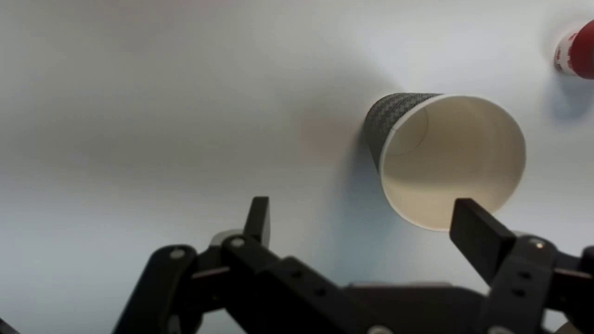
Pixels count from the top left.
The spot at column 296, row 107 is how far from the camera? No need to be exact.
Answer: It's about 33 centimetres away.
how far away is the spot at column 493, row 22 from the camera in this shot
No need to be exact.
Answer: Somewhere near 31 centimetres.
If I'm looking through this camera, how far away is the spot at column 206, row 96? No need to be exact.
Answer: I'd estimate 33 centimetres.
